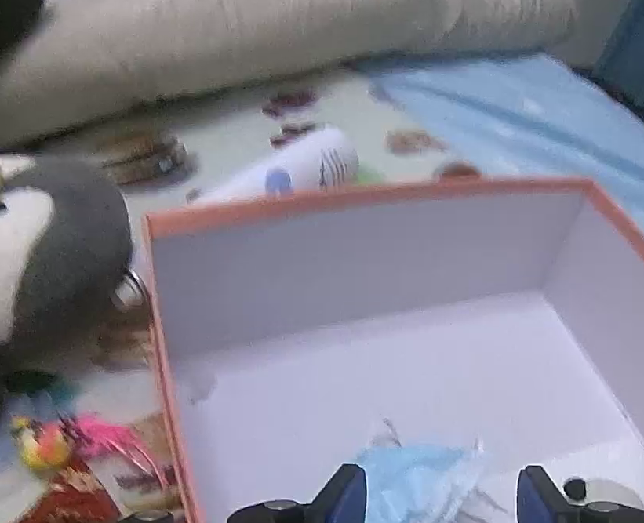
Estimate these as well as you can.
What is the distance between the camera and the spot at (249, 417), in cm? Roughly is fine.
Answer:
~35 cm
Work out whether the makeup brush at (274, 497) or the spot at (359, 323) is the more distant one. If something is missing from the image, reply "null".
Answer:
null
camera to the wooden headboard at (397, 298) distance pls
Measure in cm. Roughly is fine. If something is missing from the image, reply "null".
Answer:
null
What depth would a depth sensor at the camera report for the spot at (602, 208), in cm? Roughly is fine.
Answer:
~38 cm
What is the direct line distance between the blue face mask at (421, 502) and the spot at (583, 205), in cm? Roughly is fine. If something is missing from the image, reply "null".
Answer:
~25 cm
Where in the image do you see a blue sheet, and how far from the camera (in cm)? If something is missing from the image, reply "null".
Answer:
(602, 141), 68 cm
